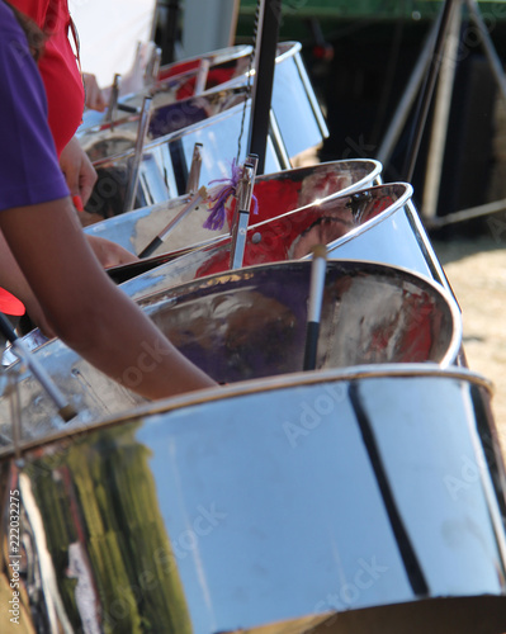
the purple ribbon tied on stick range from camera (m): 2.43
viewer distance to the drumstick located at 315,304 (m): 1.83
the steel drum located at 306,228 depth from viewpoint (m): 2.44
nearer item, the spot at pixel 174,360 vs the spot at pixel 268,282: spot at pixel 174,360
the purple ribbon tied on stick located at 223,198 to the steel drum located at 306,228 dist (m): 0.15
